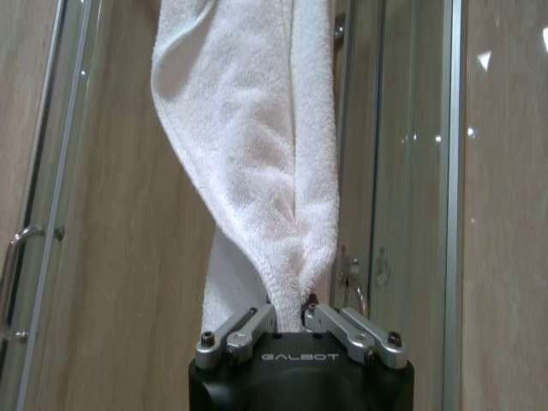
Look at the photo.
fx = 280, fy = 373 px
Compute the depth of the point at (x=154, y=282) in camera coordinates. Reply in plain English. About 104.0 cm from the camera.
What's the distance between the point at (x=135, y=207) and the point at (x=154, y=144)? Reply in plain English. The distance is about 19.2 cm.
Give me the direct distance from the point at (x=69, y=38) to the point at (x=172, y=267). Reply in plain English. 68.2 cm or so.
